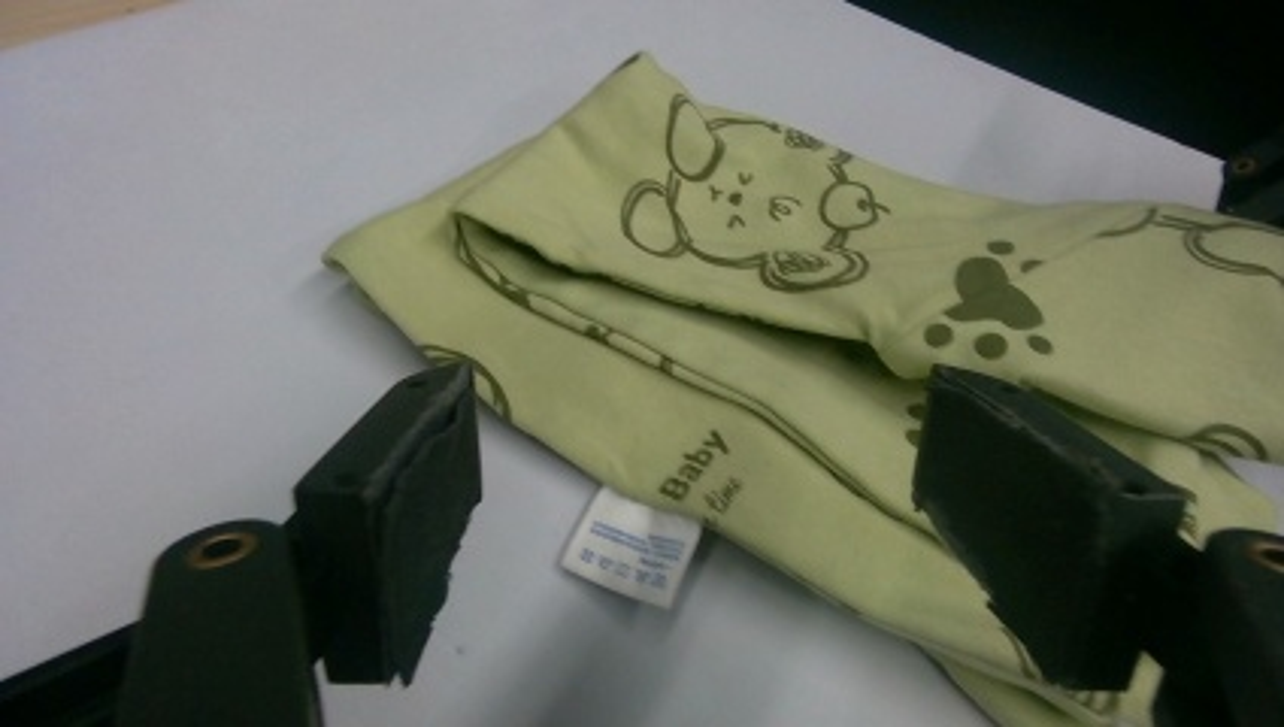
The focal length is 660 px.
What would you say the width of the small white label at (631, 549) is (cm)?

Maybe 2.5 centimetres.

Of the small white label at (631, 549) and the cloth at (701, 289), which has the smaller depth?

The small white label is closest.

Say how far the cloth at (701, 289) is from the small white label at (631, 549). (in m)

roughly 0.074 metres

